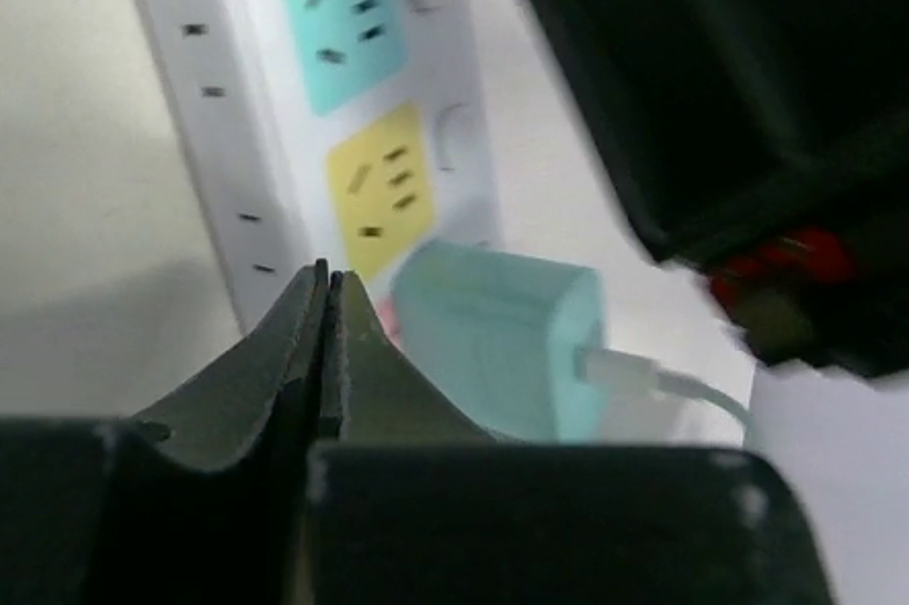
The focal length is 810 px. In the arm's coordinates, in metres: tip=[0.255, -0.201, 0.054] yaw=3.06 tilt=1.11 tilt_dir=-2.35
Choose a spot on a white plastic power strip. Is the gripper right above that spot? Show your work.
White plastic power strip: pixel (321, 72)
Going straight down, the gripper lands at: (330, 287)
Offset right in the picture ~ 0.014 m
Offset up in the picture ~ 0.039 m
Picture right, in the arm's axes = (cos(yaw), sin(yaw)) = (cos(3.06), sin(3.06)) = (-0.997, 0.082)
Picture up, in the arm's axes = (-sin(yaw), cos(yaw)) = (-0.082, -0.997)
Move = offset right * picture right + offset up * picture up = 0.014 * (-0.997, 0.082) + 0.039 * (-0.082, -0.997) = (-0.017, -0.038) m
Goal = tip + move = (0.255, -0.201) + (-0.017, -0.038) = (0.238, -0.239) m
Length of the move = sqrt((-0.017)**2 + (-0.038)**2) = 0.042 m
Lined up (within 0.02 m)? 0.042 >= 0.02, so no
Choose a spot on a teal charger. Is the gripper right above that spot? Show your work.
Teal charger: pixel (499, 329)
Going straight down, the gripper lands at: (330, 287)
Offset right in the picture ~ 0.047 m
Offset up in the picture ~ -0.017 m
Picture right, in the arm's axes = (cos(yaw), sin(yaw)) = (cos(3.06), sin(3.06)) = (-0.997, 0.082)
Picture up, in the arm's axes = (-sin(yaw), cos(yaw)) = (-0.082, -0.997)
Move = offset right * picture right + offset up * picture up = 0.047 * (-0.997, 0.082) + (-0.017) * (-0.082, -0.997) = (-0.045, 0.021) m
Goal = tip + move = (0.255, -0.201) + (-0.045, 0.021) = (0.210, -0.180) m
Length of the move = sqrt((-0.045)**2 + 0.021**2) = 0.050 m
Lined up (within 0.02 m)? 0.050 >= 0.02, so no
